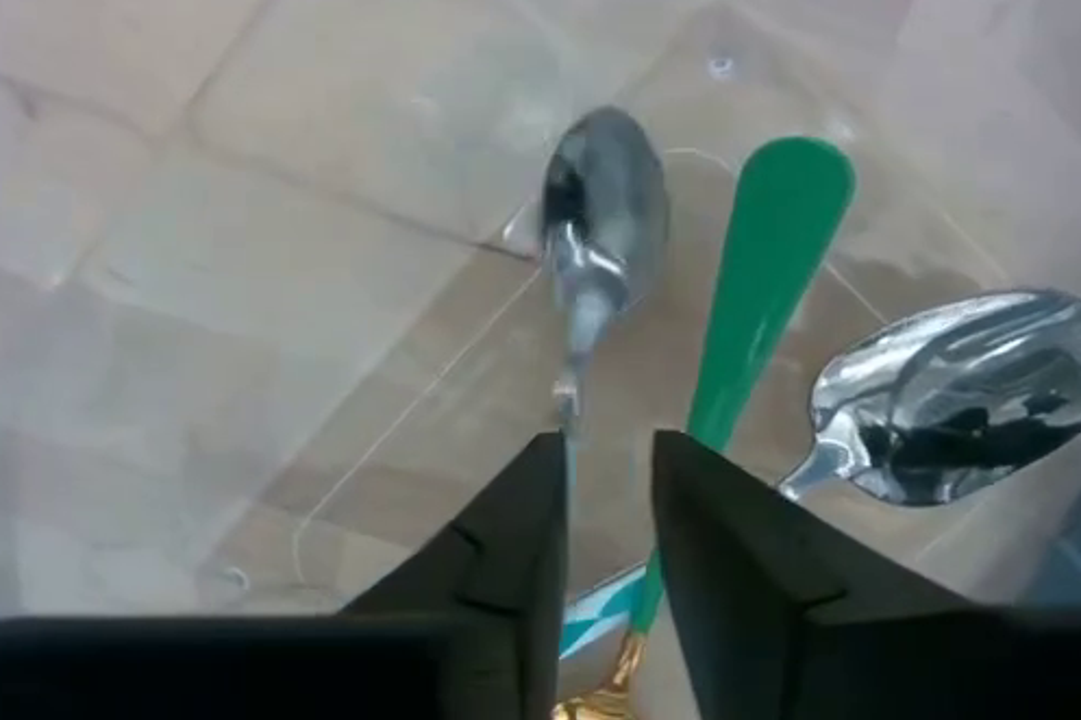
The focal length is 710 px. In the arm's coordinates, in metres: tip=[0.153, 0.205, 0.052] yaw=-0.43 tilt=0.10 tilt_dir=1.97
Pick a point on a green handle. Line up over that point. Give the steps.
Green handle: pixel (799, 172)
Going straight down, the gripper lands at: (619, 351)
Error right in the image ≈ 0.037 m
Error up in the image ≈ 0.043 m
Image right, in the arm's axes = (cos(yaw), sin(yaw)) = (cos(-0.43), sin(-0.43)) = (0.909, -0.417)
Image up, in the arm's axes = (-sin(yaw), cos(yaw)) = (0.417, 0.909)
Move = error right · image right + error up · image up = 0.037 · (0.909, -0.417) + 0.043 · (0.417, 0.909) = (0.052, 0.024) m
Target = tip + move = (0.153, 0.205) + (0.052, 0.024) = (0.205, 0.229) m
Distance to move = √(0.052² + 0.024²) = 0.057 m
Lined up before moving (within 0.02 m)? 0.057 ≥ 0.02, so no
